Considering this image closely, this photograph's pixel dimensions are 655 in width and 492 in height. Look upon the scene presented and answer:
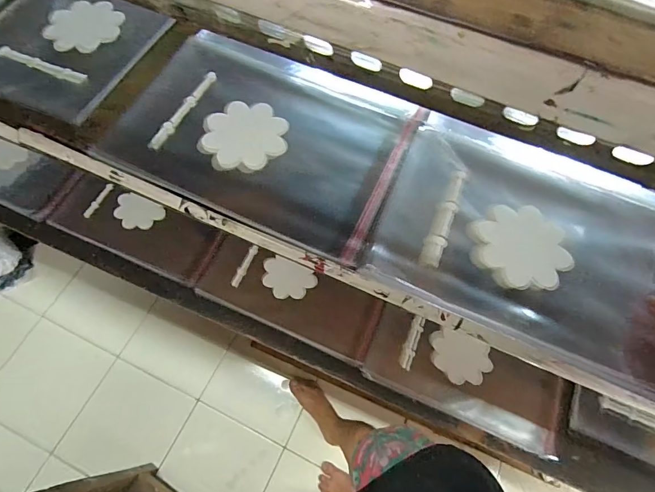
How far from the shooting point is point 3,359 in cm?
127.4

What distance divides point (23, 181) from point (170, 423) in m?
0.771

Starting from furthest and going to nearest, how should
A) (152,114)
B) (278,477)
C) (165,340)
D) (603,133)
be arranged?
(165,340)
(278,477)
(152,114)
(603,133)

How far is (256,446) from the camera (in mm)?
1149

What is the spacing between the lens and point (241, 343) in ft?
4.083

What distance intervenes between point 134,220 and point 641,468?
1162 millimetres

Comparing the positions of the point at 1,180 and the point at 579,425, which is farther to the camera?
the point at 1,180

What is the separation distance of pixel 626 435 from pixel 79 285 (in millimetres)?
1623

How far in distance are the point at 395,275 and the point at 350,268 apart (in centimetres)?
5.4

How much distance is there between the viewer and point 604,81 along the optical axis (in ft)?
0.451

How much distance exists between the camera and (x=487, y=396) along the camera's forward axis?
2.575 ft

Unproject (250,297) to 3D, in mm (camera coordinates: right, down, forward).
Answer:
(-174, 118, 877)

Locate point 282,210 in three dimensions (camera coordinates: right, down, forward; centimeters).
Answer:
(-5.8, -4.6, 49.6)

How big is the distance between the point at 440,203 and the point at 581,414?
56.4 cm

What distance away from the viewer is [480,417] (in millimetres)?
754

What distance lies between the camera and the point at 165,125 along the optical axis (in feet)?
1.791

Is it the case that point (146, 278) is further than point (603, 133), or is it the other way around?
point (146, 278)

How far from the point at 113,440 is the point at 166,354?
26.8 cm

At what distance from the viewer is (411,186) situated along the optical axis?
20.58 inches

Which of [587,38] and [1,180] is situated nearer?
[587,38]

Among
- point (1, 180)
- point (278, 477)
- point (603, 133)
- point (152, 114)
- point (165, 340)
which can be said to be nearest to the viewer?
point (603, 133)

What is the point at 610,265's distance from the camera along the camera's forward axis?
0.476 m

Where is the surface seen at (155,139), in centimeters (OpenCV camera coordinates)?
(-23.7, -14.7, 53.2)
